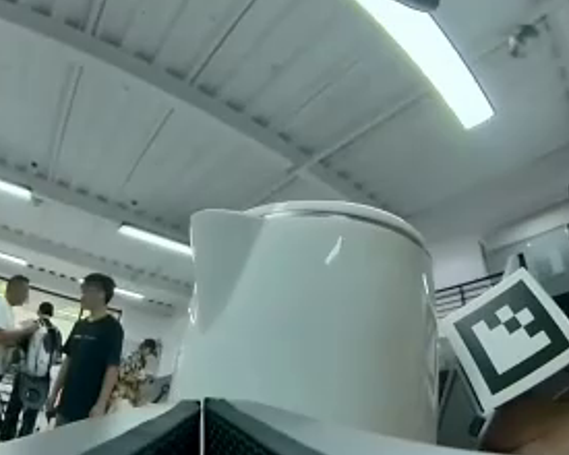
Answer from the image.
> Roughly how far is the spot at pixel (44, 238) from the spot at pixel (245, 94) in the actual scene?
4.13m
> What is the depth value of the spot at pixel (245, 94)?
2.16m
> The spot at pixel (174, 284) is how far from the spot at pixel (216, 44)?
4.50m
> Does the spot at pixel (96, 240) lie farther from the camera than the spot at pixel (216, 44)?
yes
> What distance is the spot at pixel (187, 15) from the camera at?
1.62m
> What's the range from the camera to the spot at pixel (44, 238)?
4.01m
